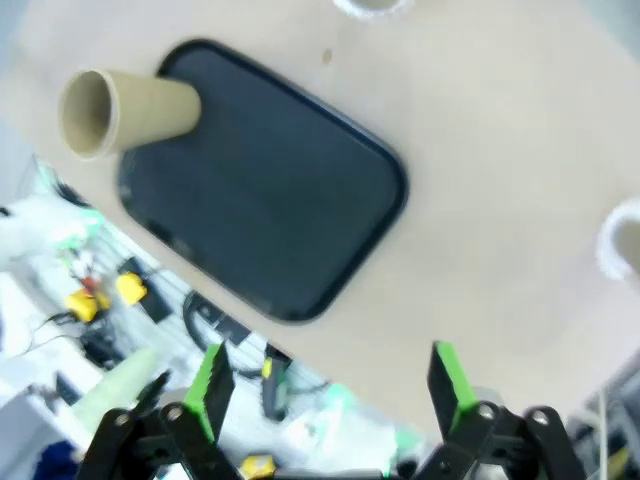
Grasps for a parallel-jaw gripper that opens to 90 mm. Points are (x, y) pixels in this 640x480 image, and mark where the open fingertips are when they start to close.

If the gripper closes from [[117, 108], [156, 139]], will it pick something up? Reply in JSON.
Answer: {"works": true}

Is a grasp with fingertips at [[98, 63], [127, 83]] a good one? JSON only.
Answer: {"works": false, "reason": "finger_hits_object"}

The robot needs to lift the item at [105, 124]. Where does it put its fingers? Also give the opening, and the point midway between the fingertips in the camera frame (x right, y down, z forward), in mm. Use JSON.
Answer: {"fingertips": [[117, 63], [121, 157]], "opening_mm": 90, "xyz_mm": [-186, -128, 278]}

